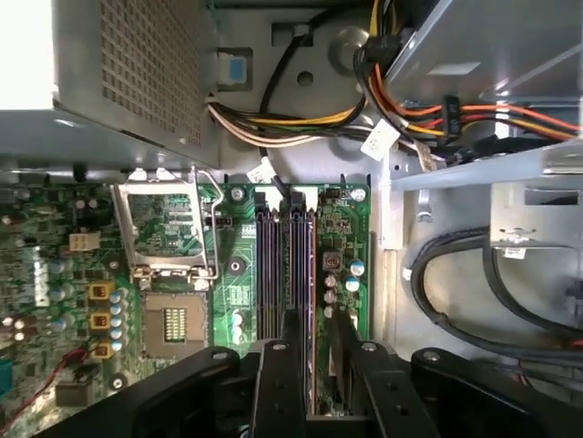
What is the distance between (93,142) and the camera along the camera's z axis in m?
0.118

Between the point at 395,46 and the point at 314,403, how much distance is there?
7.64 inches

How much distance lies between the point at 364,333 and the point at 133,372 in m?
0.146

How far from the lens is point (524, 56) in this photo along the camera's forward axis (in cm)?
14.0

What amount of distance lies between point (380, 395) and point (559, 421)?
0.116 ft

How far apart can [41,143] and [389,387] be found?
131 millimetres

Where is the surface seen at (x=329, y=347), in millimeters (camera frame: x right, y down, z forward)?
(22, 73, 213)

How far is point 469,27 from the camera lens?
0.116 m

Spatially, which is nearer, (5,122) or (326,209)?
(5,122)

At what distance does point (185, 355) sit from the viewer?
0.722 feet

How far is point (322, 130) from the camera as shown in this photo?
211mm

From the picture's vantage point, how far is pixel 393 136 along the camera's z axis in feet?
0.604

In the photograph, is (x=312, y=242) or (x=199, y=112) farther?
(x=312, y=242)

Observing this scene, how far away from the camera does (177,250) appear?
217 millimetres

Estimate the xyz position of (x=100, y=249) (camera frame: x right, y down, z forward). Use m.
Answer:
(-0.117, 0.016, 0.218)

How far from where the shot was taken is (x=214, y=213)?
7.80 inches

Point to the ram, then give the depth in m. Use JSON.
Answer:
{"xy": [298, 265], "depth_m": 0.211}

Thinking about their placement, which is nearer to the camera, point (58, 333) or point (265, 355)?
point (265, 355)
